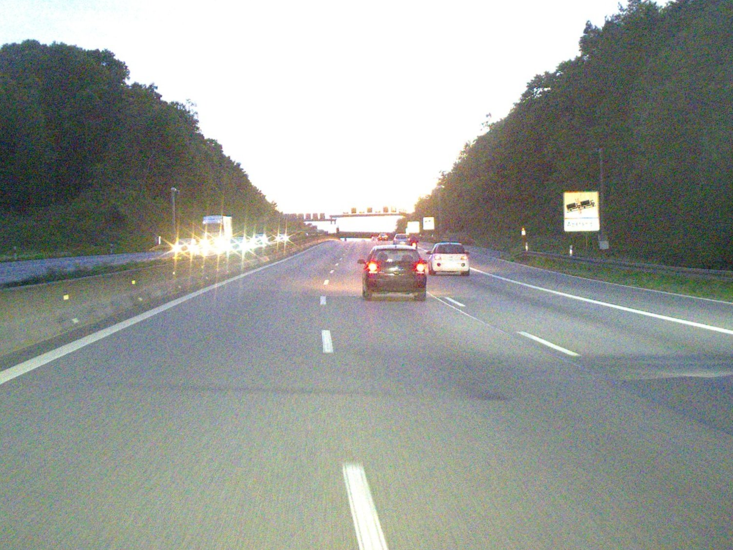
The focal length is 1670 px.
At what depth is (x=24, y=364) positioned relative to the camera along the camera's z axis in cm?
2018

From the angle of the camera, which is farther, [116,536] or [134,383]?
[134,383]

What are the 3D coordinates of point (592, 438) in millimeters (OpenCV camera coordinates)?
(1821, 1306, 13516)

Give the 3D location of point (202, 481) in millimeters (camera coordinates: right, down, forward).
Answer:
(-1053, 1314, 10712)

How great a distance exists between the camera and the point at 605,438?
13512 mm

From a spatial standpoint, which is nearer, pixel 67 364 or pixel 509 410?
pixel 509 410

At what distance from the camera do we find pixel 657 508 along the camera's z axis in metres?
9.93

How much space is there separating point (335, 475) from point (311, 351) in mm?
12306

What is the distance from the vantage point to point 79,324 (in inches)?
1076

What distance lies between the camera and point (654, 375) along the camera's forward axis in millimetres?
19919

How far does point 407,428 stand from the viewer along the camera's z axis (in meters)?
14.0

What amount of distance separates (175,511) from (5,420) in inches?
199

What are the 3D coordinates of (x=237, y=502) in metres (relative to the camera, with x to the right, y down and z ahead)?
(-0.76, 1.34, 9.91)

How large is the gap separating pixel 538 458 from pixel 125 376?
7.87 meters

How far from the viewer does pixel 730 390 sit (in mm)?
18336

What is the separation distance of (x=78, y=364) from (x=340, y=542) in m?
12.1

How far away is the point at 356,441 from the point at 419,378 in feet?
20.0

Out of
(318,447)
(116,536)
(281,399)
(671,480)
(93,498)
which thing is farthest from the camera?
(281,399)

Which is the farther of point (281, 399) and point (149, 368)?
point (149, 368)

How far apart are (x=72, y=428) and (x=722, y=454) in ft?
16.9

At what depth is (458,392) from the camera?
17.3 m

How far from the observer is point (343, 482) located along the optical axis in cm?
1076

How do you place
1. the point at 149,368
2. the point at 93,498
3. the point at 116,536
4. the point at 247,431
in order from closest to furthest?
1. the point at 116,536
2. the point at 93,498
3. the point at 247,431
4. the point at 149,368
